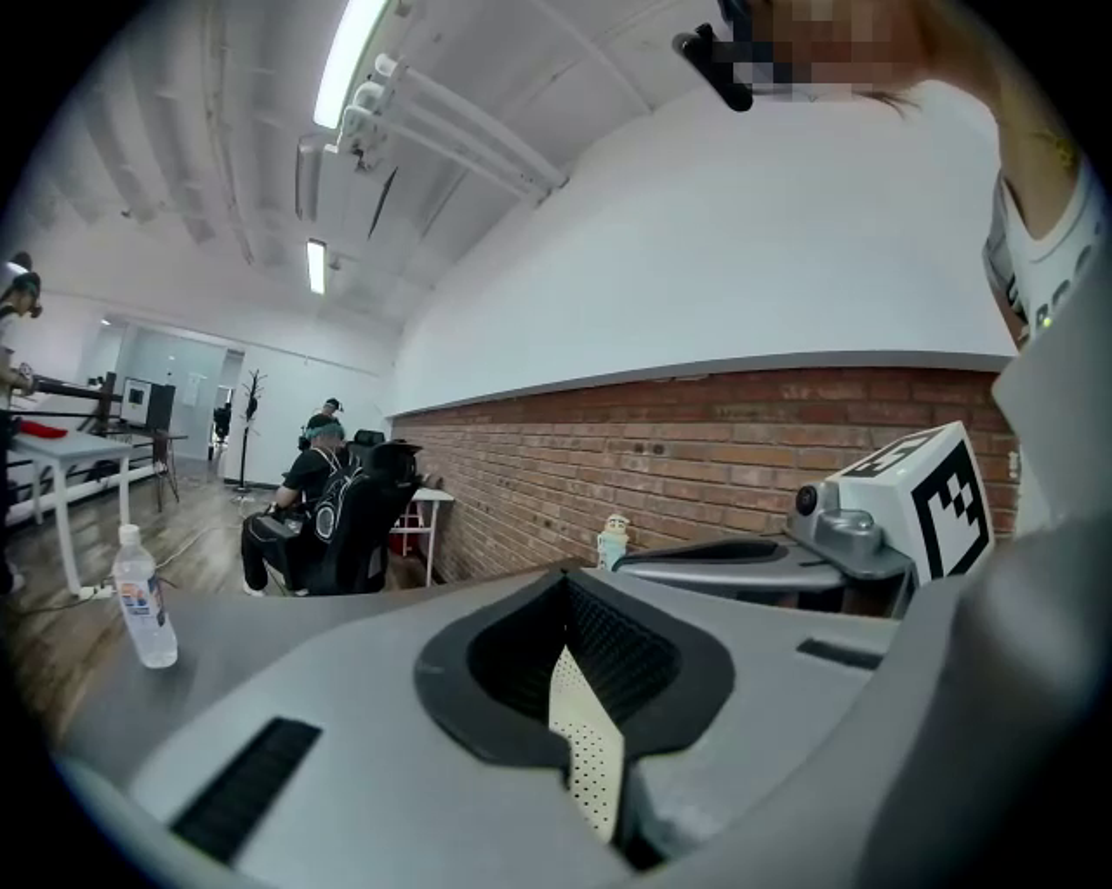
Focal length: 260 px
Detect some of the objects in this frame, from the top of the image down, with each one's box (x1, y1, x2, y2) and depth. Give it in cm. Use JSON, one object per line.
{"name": "black office chair", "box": [262, 441, 420, 596], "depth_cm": 95.0}
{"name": "white table", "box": [391, 488, 455, 587], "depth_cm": 177.7}
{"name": "small figurine", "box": [598, 514, 629, 570], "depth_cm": 75.5}

